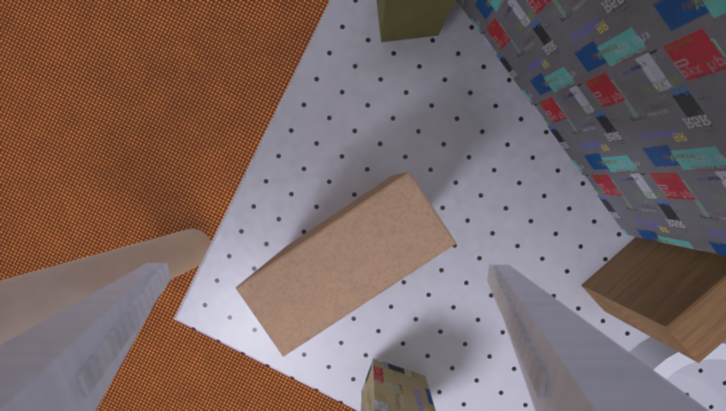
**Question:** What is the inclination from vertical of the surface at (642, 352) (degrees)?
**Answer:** 0°

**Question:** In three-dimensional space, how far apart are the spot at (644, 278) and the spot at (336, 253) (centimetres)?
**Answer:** 17.3 cm

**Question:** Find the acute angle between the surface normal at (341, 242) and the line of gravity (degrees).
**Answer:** 0°

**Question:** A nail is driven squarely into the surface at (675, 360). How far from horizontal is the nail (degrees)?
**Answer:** 89°

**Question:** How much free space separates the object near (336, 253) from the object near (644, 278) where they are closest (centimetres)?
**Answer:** 10.7 cm

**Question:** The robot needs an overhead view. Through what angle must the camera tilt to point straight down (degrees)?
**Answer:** 3°

